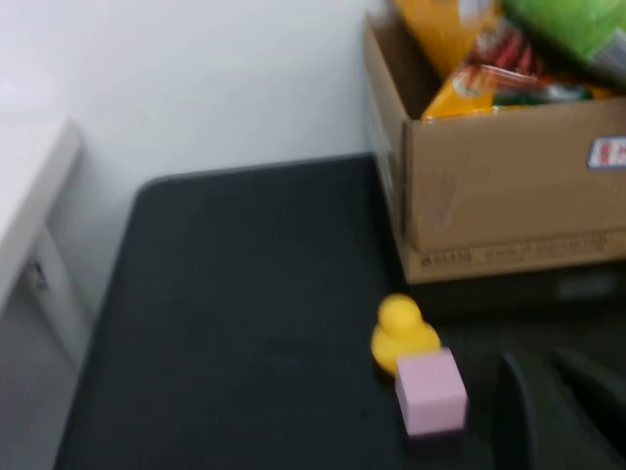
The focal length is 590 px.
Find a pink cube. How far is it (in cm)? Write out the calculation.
Location: (428, 384)
Endpoints: (423, 353), (439, 432)
Span in pixels = sqrt((439 - 423)**2 + (432 - 353)**2) = 81 px
Actual span ~ 5.0 cm
Depth = focal length * actual span / span in pixels = 590 * 5.0 / 81 = 36.4 cm
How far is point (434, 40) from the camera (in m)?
0.483
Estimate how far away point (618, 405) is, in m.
0.088
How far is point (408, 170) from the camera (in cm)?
42.0
